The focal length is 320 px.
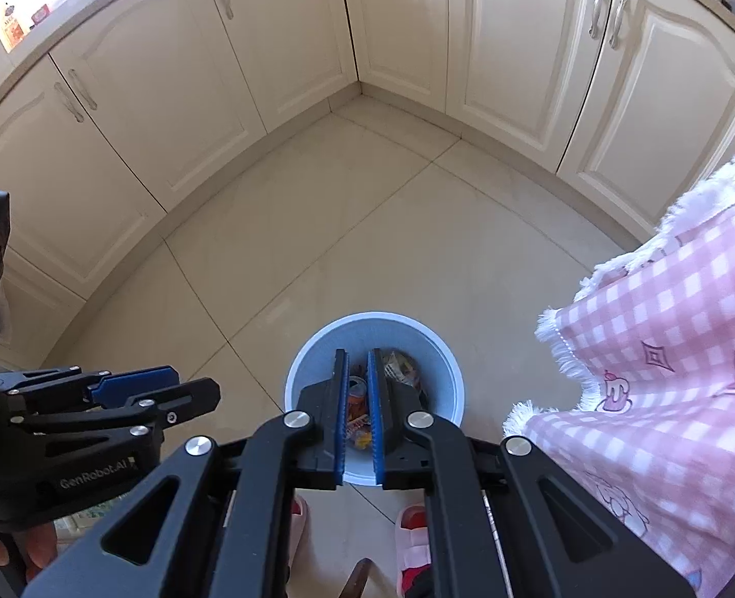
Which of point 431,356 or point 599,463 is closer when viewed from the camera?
point 599,463

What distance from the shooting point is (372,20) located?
0.728 meters

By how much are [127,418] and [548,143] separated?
95.7 centimetres

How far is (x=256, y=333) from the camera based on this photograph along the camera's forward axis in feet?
2.449

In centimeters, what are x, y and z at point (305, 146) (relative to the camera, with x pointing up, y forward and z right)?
(53.4, 100.6, -21.4)

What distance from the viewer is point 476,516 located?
4.8 cm

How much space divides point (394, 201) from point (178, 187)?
26.31 inches

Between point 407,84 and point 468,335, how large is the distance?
83.7 cm

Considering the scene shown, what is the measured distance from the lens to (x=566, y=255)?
735mm

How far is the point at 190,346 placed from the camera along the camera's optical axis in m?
0.751

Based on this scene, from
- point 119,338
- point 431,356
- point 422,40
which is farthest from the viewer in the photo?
point 119,338

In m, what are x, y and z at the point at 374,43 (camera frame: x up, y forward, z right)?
(0.858, 0.814, 0.031)

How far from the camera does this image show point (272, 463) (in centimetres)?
6.3

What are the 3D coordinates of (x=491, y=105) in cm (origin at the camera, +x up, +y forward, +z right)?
(54.3, 73.4, 36.0)

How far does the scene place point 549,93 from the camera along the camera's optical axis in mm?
561

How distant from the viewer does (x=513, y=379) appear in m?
0.637

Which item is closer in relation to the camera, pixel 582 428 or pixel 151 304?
pixel 582 428

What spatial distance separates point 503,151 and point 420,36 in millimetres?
439

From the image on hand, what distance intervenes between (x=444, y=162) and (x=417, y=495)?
910 millimetres

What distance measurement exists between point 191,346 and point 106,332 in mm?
415

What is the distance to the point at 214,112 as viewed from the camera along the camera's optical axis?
0.730 meters

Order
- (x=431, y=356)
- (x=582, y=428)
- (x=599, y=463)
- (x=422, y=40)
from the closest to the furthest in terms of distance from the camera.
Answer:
(x=599, y=463)
(x=582, y=428)
(x=431, y=356)
(x=422, y=40)

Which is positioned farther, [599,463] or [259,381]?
[259,381]
